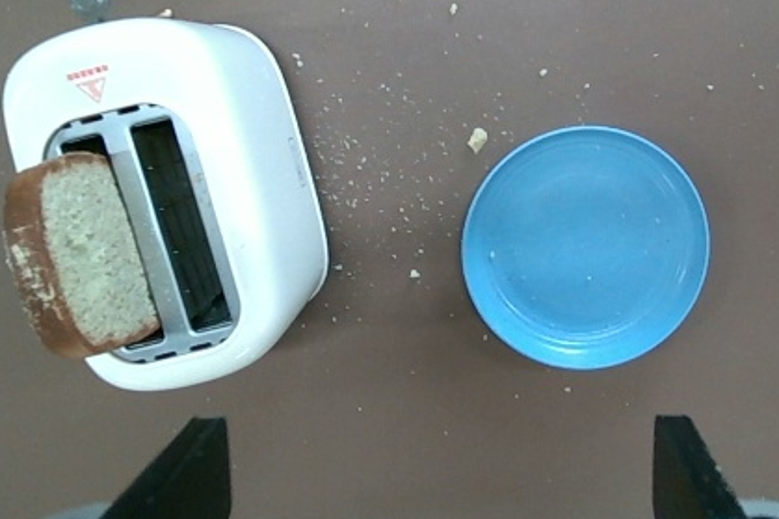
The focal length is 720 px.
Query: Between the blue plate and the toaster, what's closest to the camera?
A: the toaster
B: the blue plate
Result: A
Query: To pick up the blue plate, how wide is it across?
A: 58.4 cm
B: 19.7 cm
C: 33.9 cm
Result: B
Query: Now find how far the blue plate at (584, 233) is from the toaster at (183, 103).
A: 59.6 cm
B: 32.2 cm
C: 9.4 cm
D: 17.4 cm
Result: B
